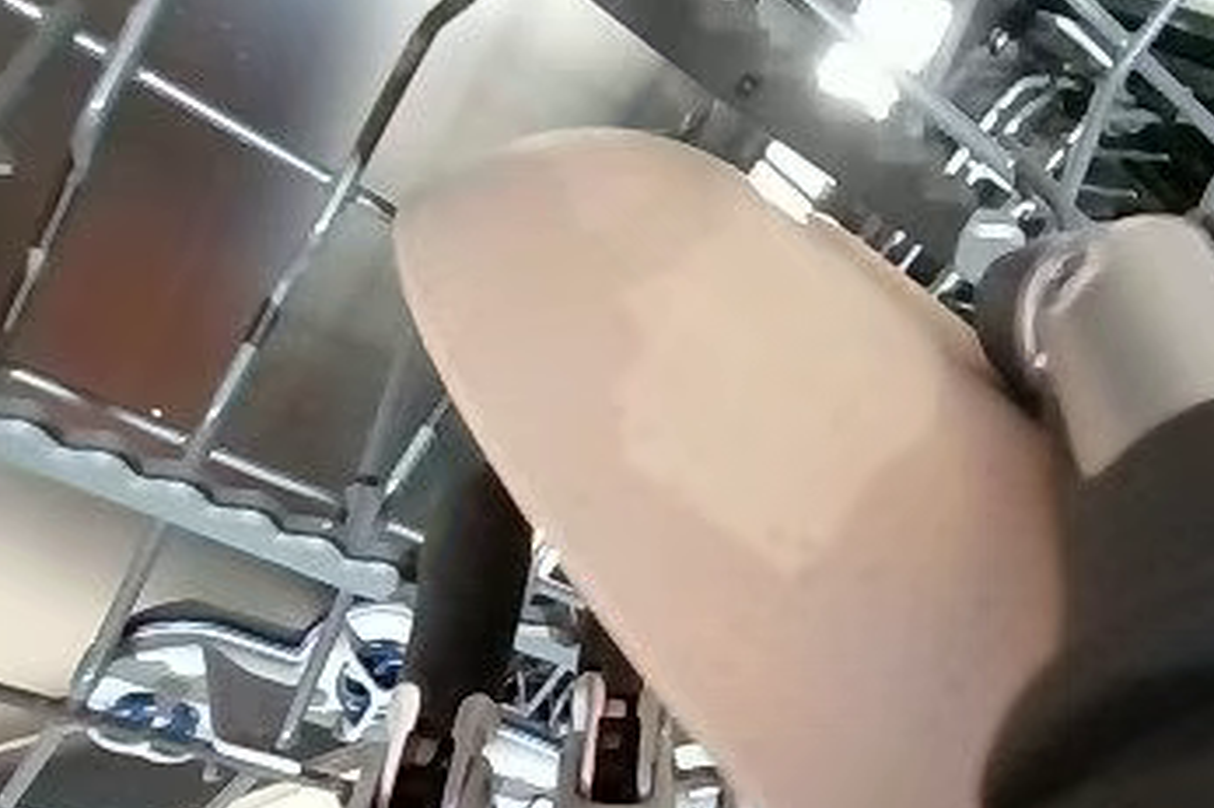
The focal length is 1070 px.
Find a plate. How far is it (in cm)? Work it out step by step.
Pixel: (718, 456)
Edges: (605, 627), (978, 343)
Size in pixels = √((978 − 605)² + (627 − 343)²) = 469 px
True size ≈ 4.0 cm
Depth = focal length × true size / size in pixels = 1070 × 4.0 / 469 = 9.1 cm
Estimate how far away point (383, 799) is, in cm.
10.0
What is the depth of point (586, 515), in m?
0.085
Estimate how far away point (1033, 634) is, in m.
0.071
